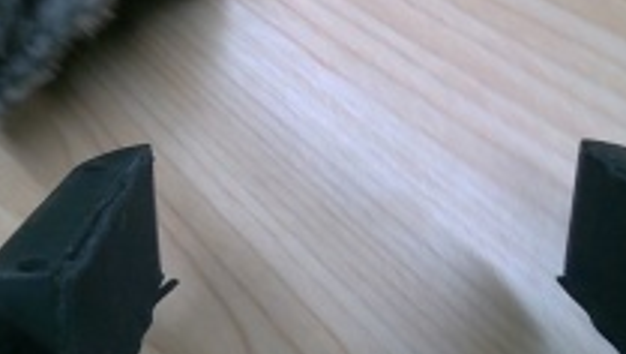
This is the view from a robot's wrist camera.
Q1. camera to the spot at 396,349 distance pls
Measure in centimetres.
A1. 11.6 cm.

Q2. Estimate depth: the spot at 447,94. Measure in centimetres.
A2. 13.7 cm.

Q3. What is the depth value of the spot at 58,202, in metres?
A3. 0.077 m.

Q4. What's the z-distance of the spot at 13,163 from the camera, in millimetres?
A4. 125 mm.

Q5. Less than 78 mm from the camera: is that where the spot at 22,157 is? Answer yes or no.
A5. No.

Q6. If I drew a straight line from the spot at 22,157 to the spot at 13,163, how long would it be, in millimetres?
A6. 2 mm.

